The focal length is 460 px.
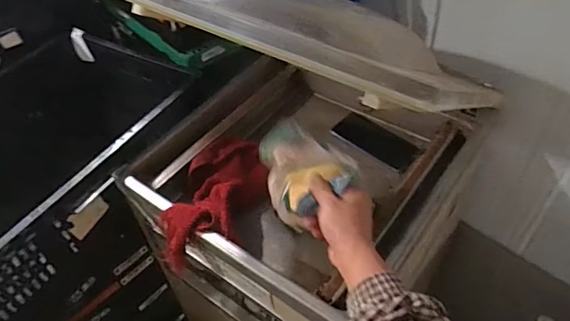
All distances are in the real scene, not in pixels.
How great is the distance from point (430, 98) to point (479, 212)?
2.292 feet

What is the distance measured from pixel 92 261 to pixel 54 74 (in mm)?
454

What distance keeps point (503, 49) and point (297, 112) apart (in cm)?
40.6

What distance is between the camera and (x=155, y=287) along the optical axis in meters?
1.023

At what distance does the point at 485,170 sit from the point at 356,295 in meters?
0.620

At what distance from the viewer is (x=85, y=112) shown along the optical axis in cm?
108.3

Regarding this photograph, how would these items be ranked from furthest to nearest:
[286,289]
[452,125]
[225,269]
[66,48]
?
[66,48]
[452,125]
[225,269]
[286,289]

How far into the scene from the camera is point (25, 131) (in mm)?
1006

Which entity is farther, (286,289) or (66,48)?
(66,48)

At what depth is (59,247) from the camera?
29.08 inches

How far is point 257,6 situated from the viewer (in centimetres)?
62.9

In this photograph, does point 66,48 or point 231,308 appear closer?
point 231,308

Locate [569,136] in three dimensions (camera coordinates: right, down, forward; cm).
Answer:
(49.0, -4.2, 79.0)

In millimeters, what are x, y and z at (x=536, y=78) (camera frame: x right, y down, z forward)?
(443, -144, 810)

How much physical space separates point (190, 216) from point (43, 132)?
0.558 m

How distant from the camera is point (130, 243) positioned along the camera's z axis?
2.925ft

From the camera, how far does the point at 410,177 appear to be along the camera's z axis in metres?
0.736

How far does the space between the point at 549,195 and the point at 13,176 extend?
1100mm

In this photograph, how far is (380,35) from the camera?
2.052 ft

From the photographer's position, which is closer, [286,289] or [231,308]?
[286,289]

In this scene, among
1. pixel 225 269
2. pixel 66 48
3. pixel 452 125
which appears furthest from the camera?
pixel 66 48

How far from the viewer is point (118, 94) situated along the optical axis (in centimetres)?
111.1

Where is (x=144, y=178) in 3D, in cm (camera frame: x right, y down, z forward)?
(-24.4, 3.1, 79.6)
